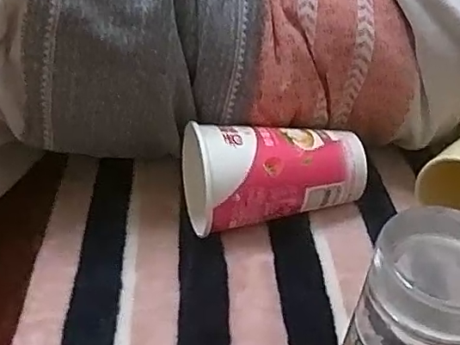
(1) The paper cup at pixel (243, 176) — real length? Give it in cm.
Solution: 13.5 centimeters
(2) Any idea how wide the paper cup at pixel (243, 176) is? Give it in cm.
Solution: 6.3 centimeters
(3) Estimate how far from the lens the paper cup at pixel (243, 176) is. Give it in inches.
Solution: 13.7 inches
